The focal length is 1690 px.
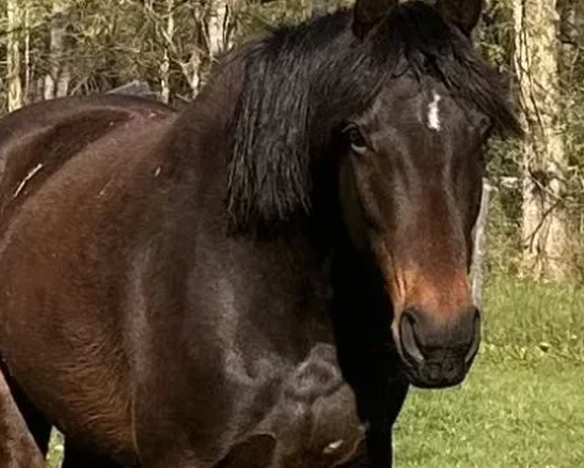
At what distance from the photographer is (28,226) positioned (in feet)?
16.5

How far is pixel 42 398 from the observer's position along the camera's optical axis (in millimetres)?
4847

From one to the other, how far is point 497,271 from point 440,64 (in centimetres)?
1638

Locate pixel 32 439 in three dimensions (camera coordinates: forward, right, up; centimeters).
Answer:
(514, -80, -63)

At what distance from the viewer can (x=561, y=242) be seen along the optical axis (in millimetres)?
20200

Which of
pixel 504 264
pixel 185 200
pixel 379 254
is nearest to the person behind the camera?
pixel 379 254

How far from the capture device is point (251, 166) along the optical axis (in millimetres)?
4012

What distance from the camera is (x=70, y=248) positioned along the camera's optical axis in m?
4.75

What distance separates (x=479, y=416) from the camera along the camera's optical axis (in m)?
12.7

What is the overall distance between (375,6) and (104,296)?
118 centimetres

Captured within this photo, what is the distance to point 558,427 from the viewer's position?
12407 millimetres

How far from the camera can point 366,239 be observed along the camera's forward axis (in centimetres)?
374

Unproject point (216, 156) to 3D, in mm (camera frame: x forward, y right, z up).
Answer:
(4317, -193, 195)

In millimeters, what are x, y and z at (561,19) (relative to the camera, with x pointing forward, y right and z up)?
(25807, 4031, 3193)

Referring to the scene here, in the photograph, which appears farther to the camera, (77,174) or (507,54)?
(507,54)

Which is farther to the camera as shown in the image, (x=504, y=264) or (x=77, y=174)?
(x=504, y=264)

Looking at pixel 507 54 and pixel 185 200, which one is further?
pixel 507 54

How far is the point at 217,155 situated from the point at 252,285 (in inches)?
16.6

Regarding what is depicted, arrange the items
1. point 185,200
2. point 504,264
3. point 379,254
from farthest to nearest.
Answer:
1. point 504,264
2. point 185,200
3. point 379,254

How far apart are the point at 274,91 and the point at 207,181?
416 millimetres

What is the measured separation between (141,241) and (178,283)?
0.85 feet

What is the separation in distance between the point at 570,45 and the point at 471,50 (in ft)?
73.2

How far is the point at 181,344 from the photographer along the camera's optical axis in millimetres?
4121
